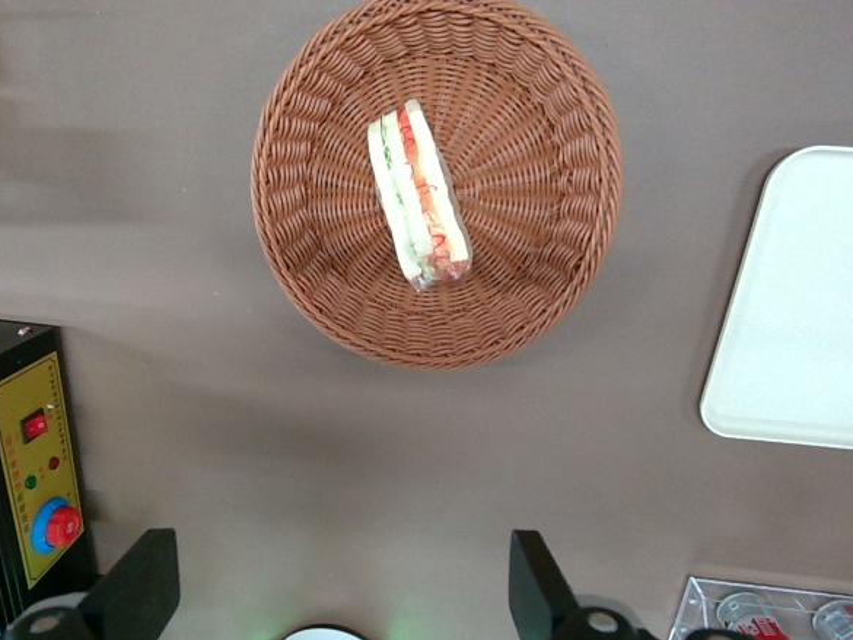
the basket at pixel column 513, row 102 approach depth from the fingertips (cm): 33.7
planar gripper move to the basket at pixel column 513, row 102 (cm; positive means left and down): -11.5, -20.8
